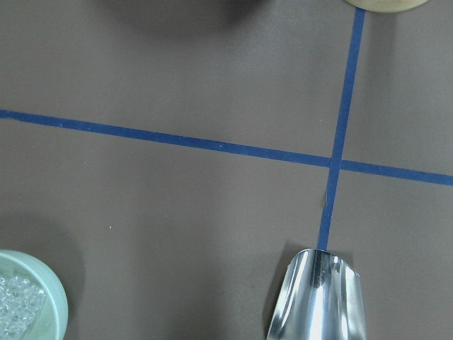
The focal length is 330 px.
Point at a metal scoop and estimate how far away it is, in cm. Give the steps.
Pixel: (320, 306)
Opposite edges: (279, 294), (361, 294)
Apparent size = 361 - 279 = 82 px
Real size ~ 8.0 cm
Depth = focal length * real size / apparent size = 330 * 8.0 / 82 = 32.2 cm
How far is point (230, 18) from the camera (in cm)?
33.5
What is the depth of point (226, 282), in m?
0.340
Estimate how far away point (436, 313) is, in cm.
33.1
